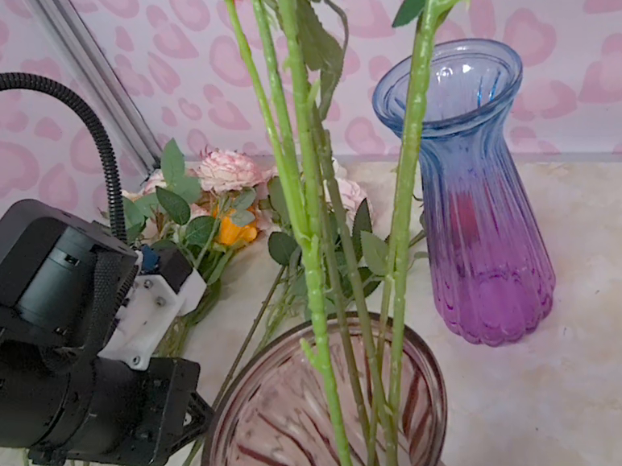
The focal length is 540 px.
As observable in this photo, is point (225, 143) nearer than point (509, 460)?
No

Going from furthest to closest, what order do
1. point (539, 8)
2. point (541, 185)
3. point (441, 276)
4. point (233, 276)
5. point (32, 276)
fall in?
point (233, 276), point (541, 185), point (539, 8), point (441, 276), point (32, 276)

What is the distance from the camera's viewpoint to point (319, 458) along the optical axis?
250mm

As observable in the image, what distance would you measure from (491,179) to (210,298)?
1.193 feet

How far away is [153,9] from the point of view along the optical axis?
2.478ft

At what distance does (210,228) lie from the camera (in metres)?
0.640

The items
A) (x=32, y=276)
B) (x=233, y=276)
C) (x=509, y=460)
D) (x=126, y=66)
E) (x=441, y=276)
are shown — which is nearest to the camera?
(x=32, y=276)

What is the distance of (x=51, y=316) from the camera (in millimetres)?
328

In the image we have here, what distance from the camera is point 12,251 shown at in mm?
316

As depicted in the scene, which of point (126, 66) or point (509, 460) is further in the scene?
point (126, 66)

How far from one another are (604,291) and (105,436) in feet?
1.278

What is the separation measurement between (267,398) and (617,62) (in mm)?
476

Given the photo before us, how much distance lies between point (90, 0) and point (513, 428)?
2.456ft

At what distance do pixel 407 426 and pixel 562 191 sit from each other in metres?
0.396

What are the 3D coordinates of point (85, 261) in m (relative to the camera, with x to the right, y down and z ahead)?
(-0.122, 0.013, 0.330)

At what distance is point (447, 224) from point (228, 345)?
28.2cm

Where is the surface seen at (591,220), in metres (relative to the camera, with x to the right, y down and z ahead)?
(0.275, -0.011, 0.489)

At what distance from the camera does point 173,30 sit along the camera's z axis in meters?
0.762

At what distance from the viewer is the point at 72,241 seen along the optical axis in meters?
0.328

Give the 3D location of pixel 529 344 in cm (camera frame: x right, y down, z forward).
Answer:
(18.3, 8.7, 43.0)

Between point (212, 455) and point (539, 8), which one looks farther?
point (539, 8)

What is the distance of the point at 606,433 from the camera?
36.0 cm

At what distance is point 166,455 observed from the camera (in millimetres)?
390
